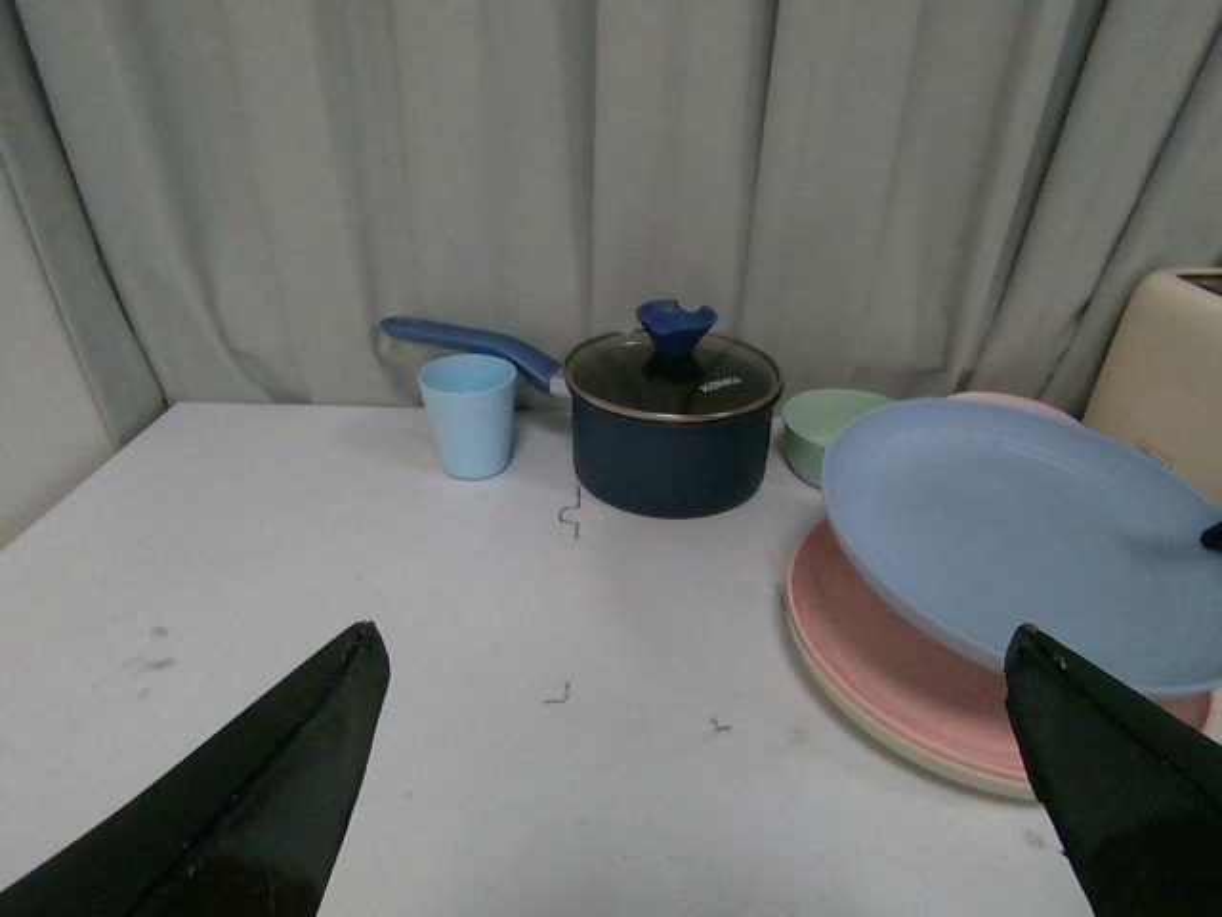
Question: position of the light blue cup wrt camera, x right, y forward, z up, units metres?
Answer: (-0.117, 0.628, 0.068)

